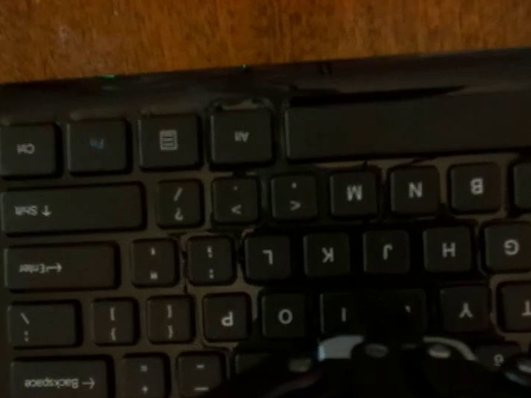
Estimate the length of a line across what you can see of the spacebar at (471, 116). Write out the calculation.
True span ≈ 1.8 cm
Endpoints: (470, 93), (474, 150)
Span in the image = √((474 − 470)² + (150 − 93)²) = 57 px
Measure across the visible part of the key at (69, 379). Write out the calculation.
True span ≈ 3.4 cm
Endpoints: (11, 381), (110, 379)
Span in the image = √((110 − 11)² + (381 − 379)²) = 99 px
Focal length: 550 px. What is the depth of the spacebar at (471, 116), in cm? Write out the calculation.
Depth = focal length × true span / span in the image = 550 × 1.8 / 57 = 17.4 cm
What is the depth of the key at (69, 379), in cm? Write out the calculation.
Depth = focal length × true span / span in the image = 550 × 3.4 / 99 = 18.9 cm
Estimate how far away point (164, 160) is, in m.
0.178
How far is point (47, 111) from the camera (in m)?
0.184
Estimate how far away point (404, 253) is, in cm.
17.3
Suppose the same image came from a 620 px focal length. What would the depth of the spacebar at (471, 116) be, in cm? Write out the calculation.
Depth = focal length × true span / span in the image = 620 × 1.8 / 57 = 19.6 cm
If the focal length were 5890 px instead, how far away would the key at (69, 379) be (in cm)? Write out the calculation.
Depth = focal length × true span / span in the image = 5890 × 3.4 / 99 = 202.3 cm
